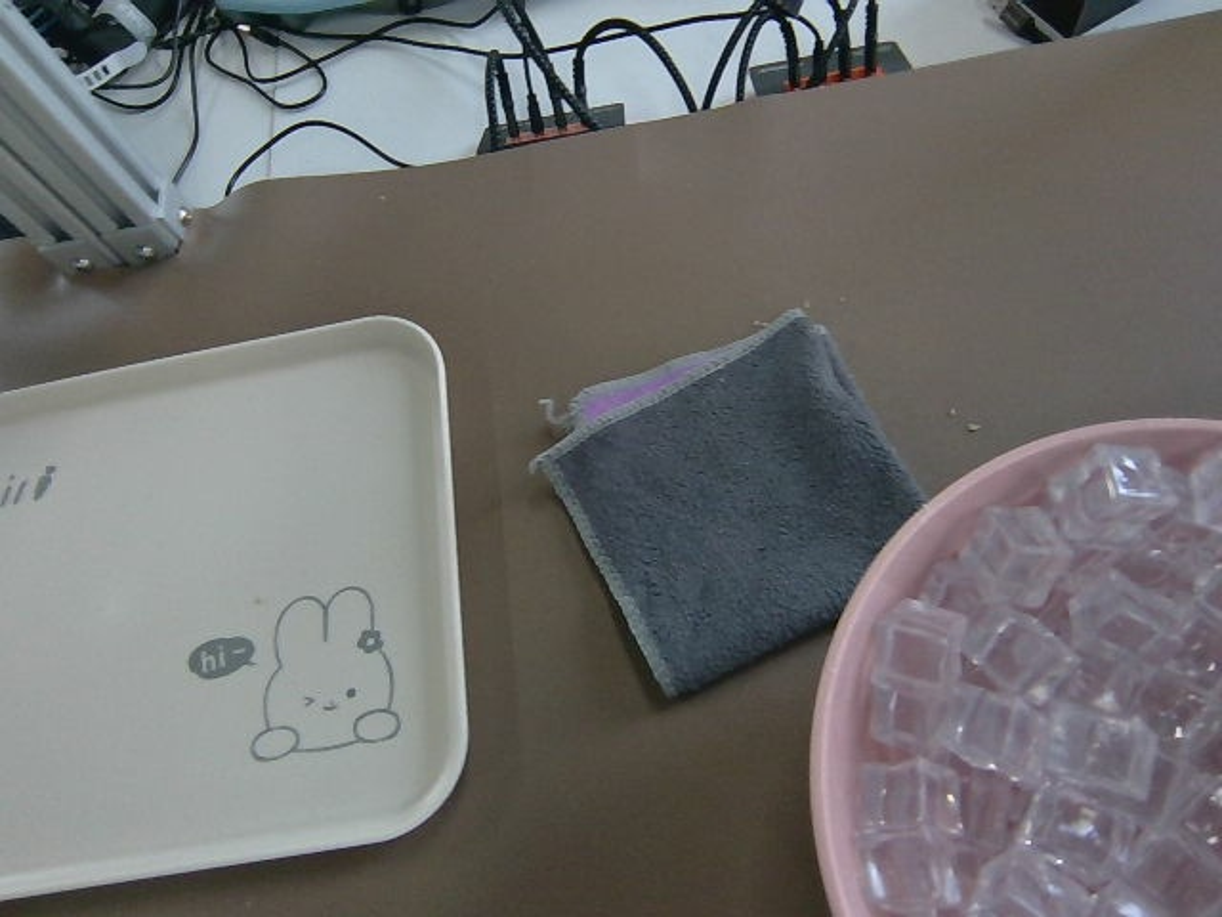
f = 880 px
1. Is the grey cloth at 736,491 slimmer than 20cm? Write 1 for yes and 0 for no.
1
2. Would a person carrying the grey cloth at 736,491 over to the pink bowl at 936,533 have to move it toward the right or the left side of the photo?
Right.
